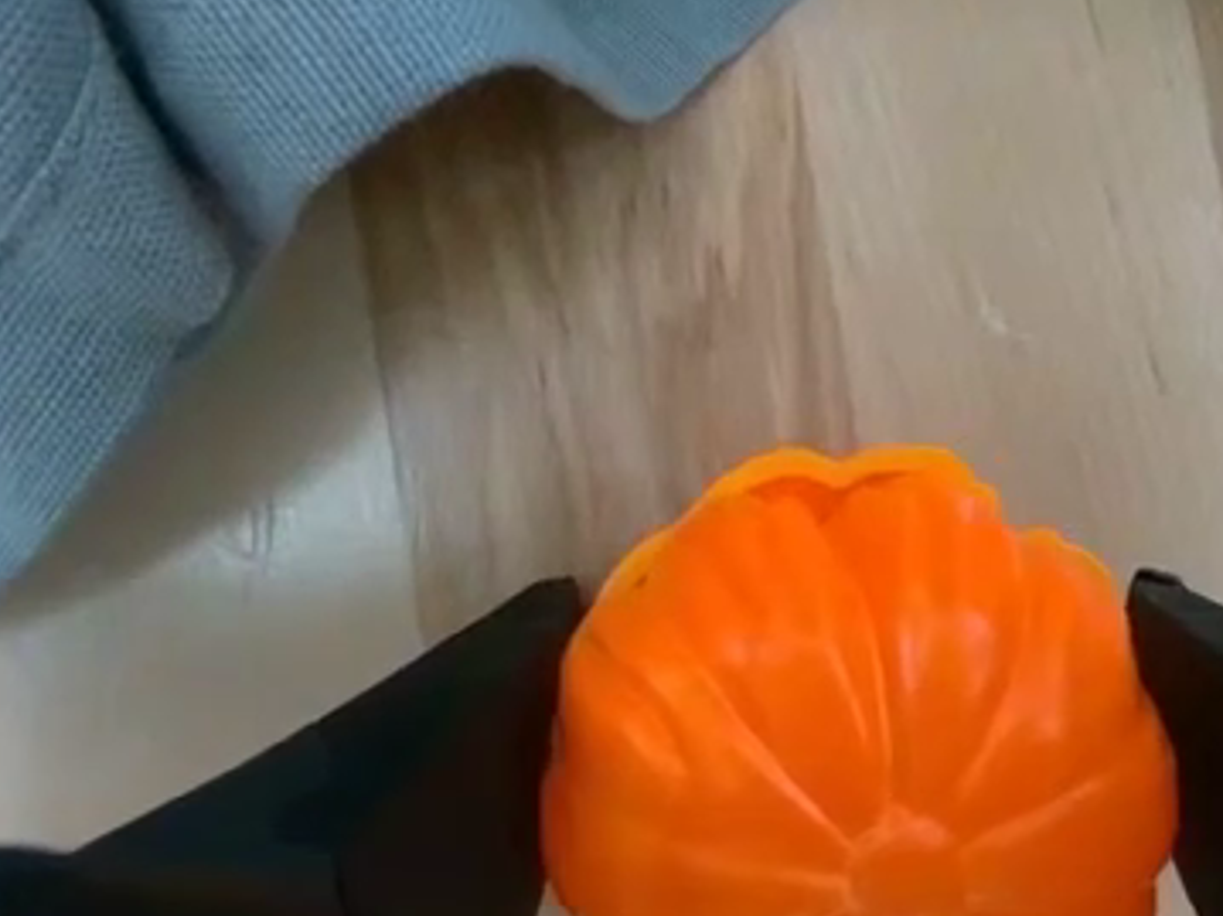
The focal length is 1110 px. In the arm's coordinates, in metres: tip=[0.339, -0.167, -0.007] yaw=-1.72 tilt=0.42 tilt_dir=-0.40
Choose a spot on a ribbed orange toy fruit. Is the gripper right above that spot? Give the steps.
Ribbed orange toy fruit: pixel (860, 774)
Spot straight below the gripper: (841, 632)
Offset right in the image ≈ -0.005 m
Offset up in the image ≈ -0.006 m
Image right, in the arm's axes = (cos(yaw), sin(yaw)) = (cos(-1.72), sin(-1.72)) = (-0.149, -0.989)
Image up, in the arm's axes = (-sin(yaw), cos(yaw)) = (0.989, -0.149)
Move = offset right × image right + offset up × image up = -0.005 × (-0.149, -0.989) + (-0.006) × (0.989, -0.149) = (-0.005, 0.006) m
New position = tip + move = (0.339, -0.167) + (-0.005, 0.006) = (0.334, -0.161) m
Distance to move = √((-0.005)² + 0.006²) = 0.008 m
Lined up (within 0.02 m)? 0.008 < 0.02, so yes
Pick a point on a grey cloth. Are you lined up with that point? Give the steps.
Grey cloth: pixel (35, 35)
Spot straight below the gripper: (841, 632)
Offset right in the image ≈ -0.054 m
Offset up in the image ≈ 0.039 m
Image right, in the arm's axes = (cos(yaw), sin(yaw)) = (cos(-1.72), sin(-1.72)) = (-0.149, -0.989)
Image up, in the arm's axes = (-sin(yaw), cos(yaw)) = (0.989, -0.149)
Move = offset right × image right + offset up × image up = -0.054 × (-0.149, -0.989) + 0.039 × (0.989, -0.149) = (0.047, 0.048) m
New position = tip + move = (0.339, -0.167) + (0.047, 0.048) = (0.386, -0.119) m
Distance to move = √(0.047² + 0.048²) = 0.067 m
Lined up (within 0.02 m)? 0.067 ≥ 0.02, so no
